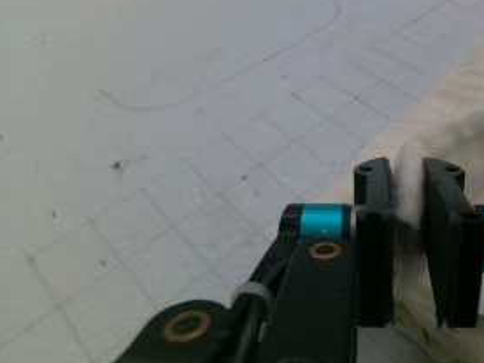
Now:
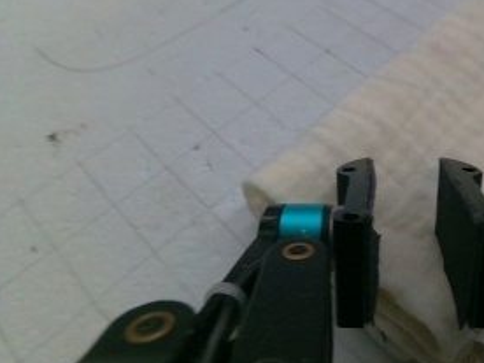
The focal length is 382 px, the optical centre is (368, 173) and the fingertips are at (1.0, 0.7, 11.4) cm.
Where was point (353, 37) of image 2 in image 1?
[378, 87]
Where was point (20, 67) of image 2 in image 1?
[86, 105]
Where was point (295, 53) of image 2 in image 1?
[328, 99]
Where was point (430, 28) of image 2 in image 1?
[445, 81]
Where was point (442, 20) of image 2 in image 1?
[453, 71]
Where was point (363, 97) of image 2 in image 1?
[389, 135]
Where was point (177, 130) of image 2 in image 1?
[227, 162]
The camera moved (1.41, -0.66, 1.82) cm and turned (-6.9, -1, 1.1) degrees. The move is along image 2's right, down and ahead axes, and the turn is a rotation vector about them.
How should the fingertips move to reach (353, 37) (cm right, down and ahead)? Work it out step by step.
Same point in image 1: (378, 87)
Lens distortion: small
Corrected for the turn = (378, 87) rotated by (6.9, 1, -1.1) degrees = (383, 37)
Parallax in x = 383 - 353 = 30 px
Pixels from centre = 383 - 368 = 15 px
Depth = (focal length * move right - pixels from centre * move ahead) / parallax = (382 * 1.41 - 15 * 1.82) / 30 = (538.62 - 27.3) / 30 = 511.32 / 30 = 17.0 cm
Right of the camera = (x - centre x) * depth / focal length = (353 - 368) * 17.0 / 382 = -0.7 cm
Down from the camera = (y - centre y) * depth / focal length = (37 - 173) * 17.0 / 382 = -6.1 cm
Offset = (right, down, depth) - fingertips = (-0.7, -6.1, 17.0) - (1.0, 0.7, 11.4) = (-1.7, -6.8, 5.6) cm
Is that point where the fingertips would close? no
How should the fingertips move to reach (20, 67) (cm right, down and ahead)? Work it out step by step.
Same point in image 1: (86, 105)
Lens distortion: small
Corrected for the turn = (86, 105) rotated by (6.9, 1, -1.1) degrees = (87, 63)
Parallax in x = 87 - 20 = 67 px
Pixels from centre = 87 - 368 = -281 px
Depth = (focal length * move right - pixels from centre * move ahead) / parallax = (382 * 1.41 - (-281) * 1.82) / 67 = (538.62 - (-511.42)) / 67 = 1050.04 / 67 = 15.7 cm
Right of the camera ~ -14.5 cm
Down from the camera ~ -4.4 cm
Offset = (right, down, depth) - fingertips = (-14.5, -4.4, 15.7) - (1.0, 0.7, 11.4) = (-15.5, -5.1, 4.3) cm
Is that point where the fingertips would close? no
